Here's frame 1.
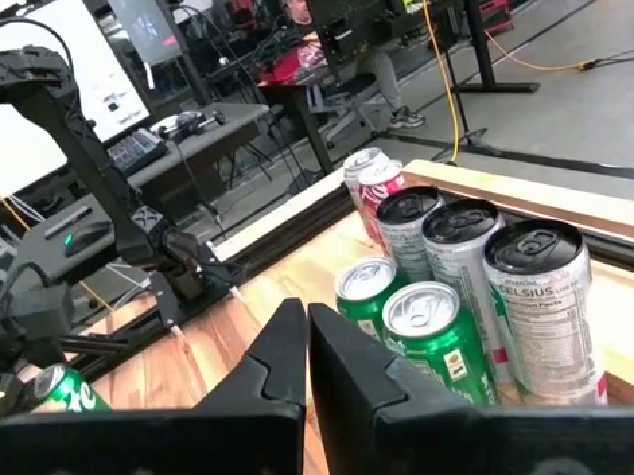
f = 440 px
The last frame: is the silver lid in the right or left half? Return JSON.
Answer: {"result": "right"}
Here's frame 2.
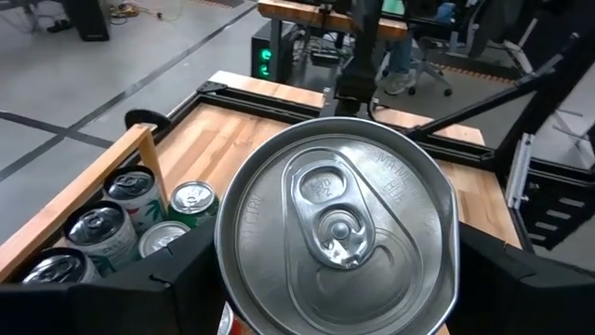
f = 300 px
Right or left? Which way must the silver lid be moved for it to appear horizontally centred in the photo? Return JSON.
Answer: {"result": "right"}
